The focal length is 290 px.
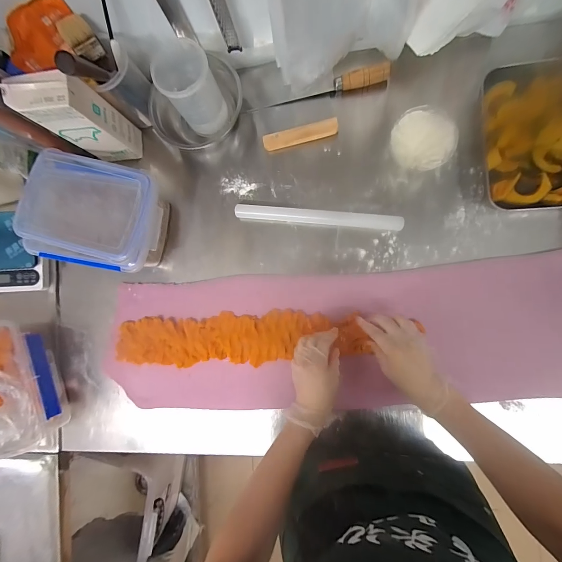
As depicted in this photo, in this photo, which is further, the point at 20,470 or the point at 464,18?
the point at 20,470

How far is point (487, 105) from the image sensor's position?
0.508 metres

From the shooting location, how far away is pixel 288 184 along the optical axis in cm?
58.6

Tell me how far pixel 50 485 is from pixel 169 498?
2.068 ft

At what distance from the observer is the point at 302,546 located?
1.283 feet

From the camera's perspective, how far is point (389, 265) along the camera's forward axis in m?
0.551

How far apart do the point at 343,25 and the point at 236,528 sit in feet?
2.484

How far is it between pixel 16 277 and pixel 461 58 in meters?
1.031

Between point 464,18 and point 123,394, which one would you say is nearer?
point 464,18

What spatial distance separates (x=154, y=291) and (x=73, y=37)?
455mm

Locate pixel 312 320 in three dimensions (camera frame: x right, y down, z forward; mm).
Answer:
(61, 77, 557)

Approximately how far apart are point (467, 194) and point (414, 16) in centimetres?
30.1

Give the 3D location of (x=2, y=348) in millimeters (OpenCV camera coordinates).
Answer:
(-553, 134, 571)

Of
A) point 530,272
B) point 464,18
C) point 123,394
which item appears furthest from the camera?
point 123,394

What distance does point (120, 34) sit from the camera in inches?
20.75

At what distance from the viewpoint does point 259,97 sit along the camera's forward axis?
2.276ft

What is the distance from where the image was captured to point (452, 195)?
54.4 cm

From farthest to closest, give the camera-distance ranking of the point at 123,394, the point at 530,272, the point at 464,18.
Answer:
the point at 123,394, the point at 530,272, the point at 464,18

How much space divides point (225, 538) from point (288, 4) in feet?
2.282

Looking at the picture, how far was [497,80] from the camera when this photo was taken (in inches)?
19.54

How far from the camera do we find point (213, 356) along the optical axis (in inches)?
22.85

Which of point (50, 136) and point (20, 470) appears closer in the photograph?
point (50, 136)

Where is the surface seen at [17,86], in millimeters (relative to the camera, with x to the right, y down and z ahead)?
(-401, -296, 437)
